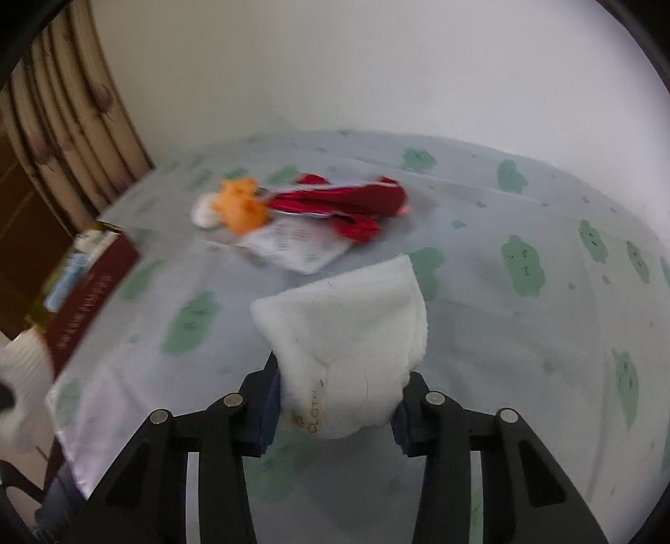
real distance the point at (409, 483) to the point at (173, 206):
46 cm
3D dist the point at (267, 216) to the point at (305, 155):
19 cm
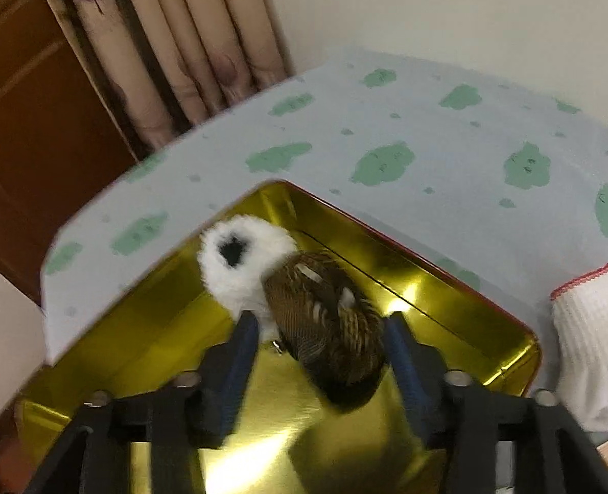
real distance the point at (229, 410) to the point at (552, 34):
45 cm
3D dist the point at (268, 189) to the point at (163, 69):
56 cm
